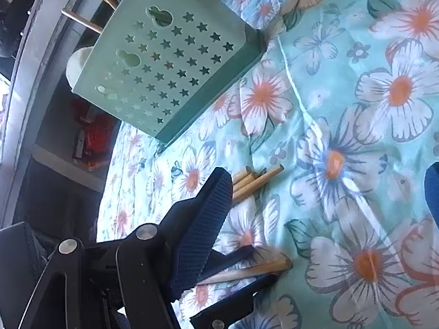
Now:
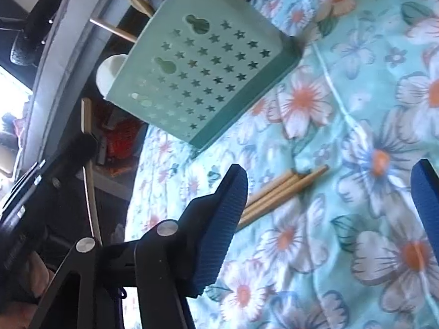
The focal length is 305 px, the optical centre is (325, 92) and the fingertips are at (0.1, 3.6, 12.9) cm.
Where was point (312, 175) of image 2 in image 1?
[267, 175]
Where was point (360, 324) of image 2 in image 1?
out of view
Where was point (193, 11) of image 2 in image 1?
[155, 3]
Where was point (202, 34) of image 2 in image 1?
[165, 26]
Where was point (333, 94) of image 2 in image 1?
[293, 89]
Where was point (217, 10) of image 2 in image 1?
[180, 2]
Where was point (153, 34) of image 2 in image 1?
[116, 26]
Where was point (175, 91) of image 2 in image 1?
[140, 85]
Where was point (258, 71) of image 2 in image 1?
[221, 65]
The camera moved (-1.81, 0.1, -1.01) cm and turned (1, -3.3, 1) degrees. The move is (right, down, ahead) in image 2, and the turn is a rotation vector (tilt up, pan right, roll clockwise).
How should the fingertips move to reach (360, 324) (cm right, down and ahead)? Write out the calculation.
In image 1: out of view, so can't triangulate
Depth by eye ≈ 13.5 cm
Right of the camera ≈ 2.0 cm
Down from the camera ≈ 13.1 cm
Offset = (right, down, depth) - fingertips = (2.0, 13.1, 13.5) - (0.1, 3.6, 12.9) = (1.9, 9.5, 0.6) cm
Between the fingers? no
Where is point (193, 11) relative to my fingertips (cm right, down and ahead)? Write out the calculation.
In image 1: (155, 3)
Lens distortion: too large to triangulate
Depth by eye ≈ 24.9 cm
Right of the camera ≈ -12.0 cm
Down from the camera ≈ -7.3 cm
Offset = (right, down, depth) - fingertips = (-12.0, -7.3, 24.9) - (0.1, 3.6, 12.9) = (-12.1, -10.9, 12.0) cm
Between the fingers? no
